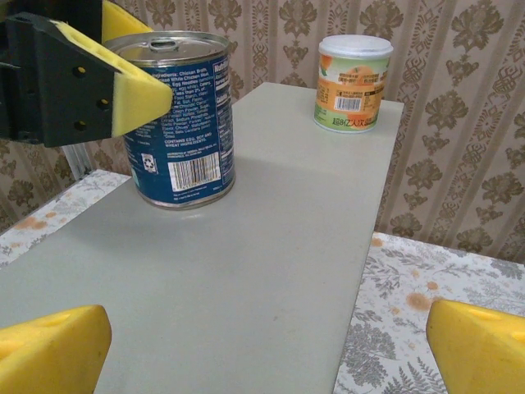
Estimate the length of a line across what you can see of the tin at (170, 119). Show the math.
True span ≈ 13.0 cm
Endpoints: (166, 31), (174, 208)
Span in pixels = √((174 − 166)² + (208 − 31)²) = 177 px
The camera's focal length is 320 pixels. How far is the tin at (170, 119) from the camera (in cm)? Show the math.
Distance from the camera = focal length × true span ÷ span in pixels = 320 × 13.0 ÷ 177 = 23.5 cm
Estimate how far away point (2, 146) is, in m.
0.763
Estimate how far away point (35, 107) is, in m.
0.164
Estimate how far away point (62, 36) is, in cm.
14.8
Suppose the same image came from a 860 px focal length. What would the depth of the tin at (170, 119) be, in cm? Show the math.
Distance from the camera = focal length × true span ÷ span in pixels = 860 × 13.0 ÷ 177 = 63.2 cm
